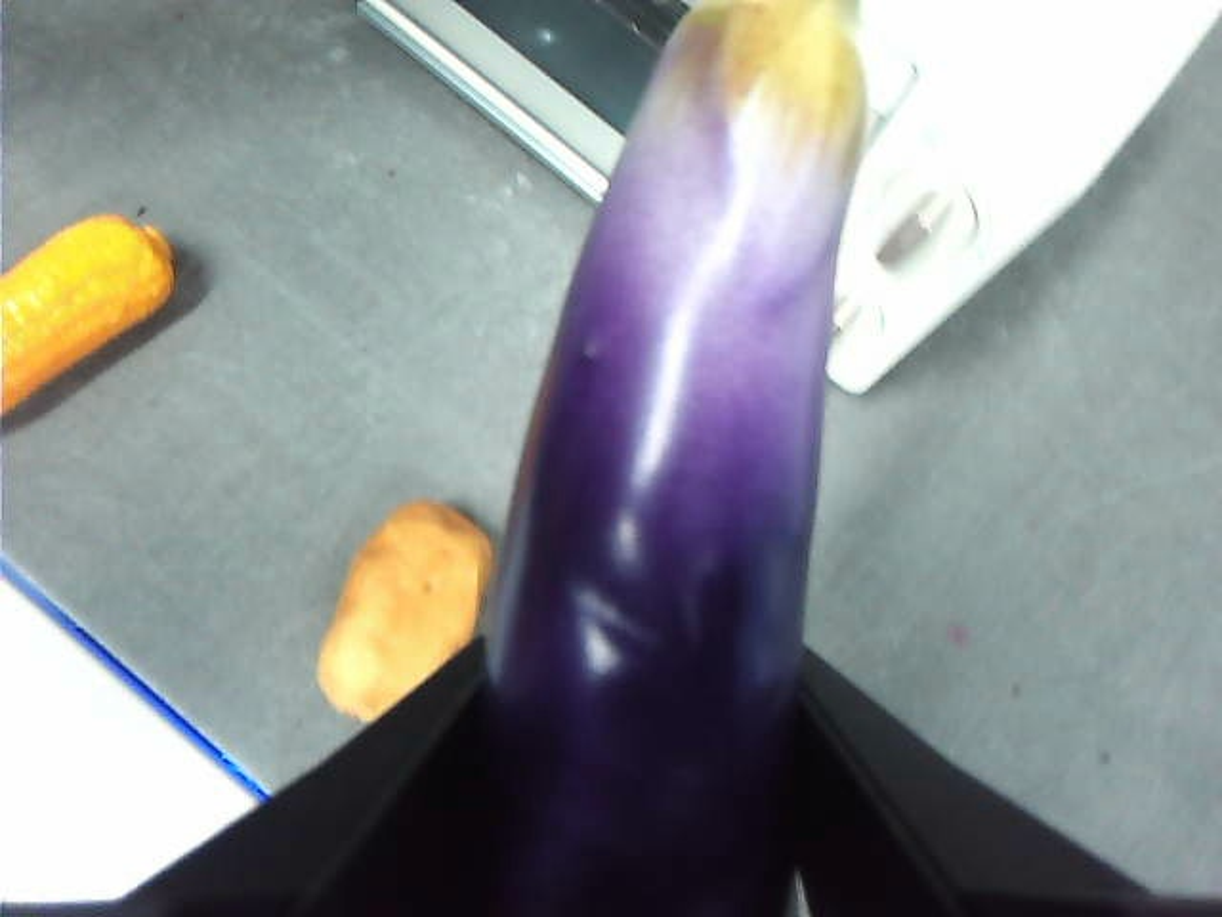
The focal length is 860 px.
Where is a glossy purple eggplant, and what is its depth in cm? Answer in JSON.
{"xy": [669, 533], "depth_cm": 8.4}
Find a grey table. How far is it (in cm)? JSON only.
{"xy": [327, 342], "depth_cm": 41.6}
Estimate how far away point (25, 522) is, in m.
0.367
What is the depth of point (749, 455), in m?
0.088
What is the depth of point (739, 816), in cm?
8.5
